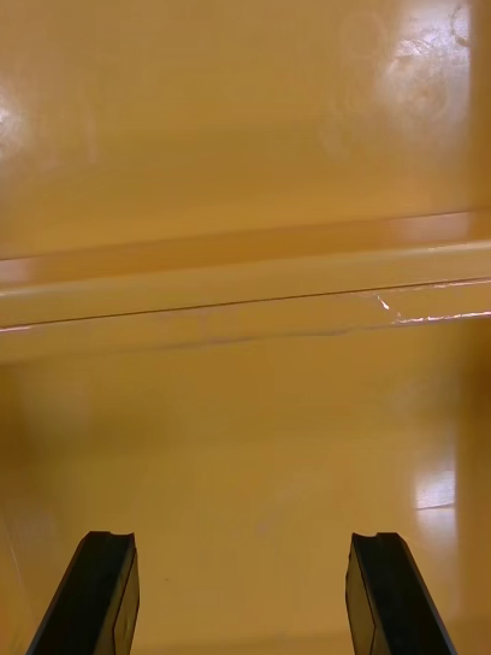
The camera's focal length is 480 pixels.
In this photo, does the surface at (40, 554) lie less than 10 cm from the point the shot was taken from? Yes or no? no
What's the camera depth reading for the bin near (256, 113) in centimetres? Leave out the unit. 22.3
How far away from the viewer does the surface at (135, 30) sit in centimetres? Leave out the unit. 21.1
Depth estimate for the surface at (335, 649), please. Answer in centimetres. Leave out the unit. 32.0
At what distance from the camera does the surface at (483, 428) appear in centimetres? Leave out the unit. 27.2
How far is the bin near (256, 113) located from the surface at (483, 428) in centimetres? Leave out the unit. 21.2
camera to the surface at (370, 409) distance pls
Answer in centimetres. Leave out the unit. 26.8
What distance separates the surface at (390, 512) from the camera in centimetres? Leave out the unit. 28.8
